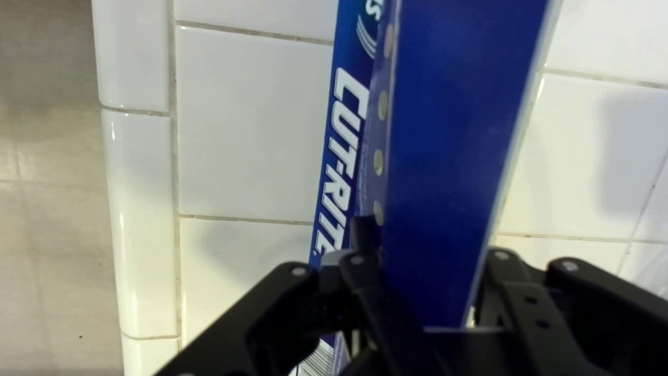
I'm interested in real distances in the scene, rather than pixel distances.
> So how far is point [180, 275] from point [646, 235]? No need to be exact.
34 centimeters.
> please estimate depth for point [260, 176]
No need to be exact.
25 centimeters.
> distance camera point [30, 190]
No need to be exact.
114 centimeters.
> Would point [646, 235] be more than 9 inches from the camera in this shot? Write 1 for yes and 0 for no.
1
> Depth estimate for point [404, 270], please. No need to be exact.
12 centimeters.
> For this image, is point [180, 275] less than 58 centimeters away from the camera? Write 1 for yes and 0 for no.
1
